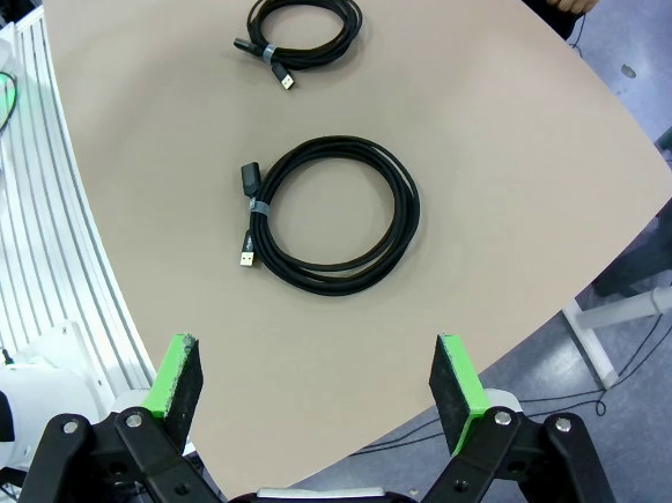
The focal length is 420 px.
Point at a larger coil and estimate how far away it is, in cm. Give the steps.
Position in the image: (332, 217)
Edge pixels: (285, 280), (384, 148)
Span in the image = sqrt((384 - 285)**2 + (280 - 148)**2) = 165 px
Real span ~ 15.3 cm
Distance from the camera = focal length * real span / span in the image = 420 * 15.3 / 165 = 38.9 cm
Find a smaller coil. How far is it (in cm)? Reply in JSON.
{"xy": [302, 26], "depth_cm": 46.1}
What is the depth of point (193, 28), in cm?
48.3
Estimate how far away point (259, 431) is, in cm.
33.7
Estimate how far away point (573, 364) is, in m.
1.082
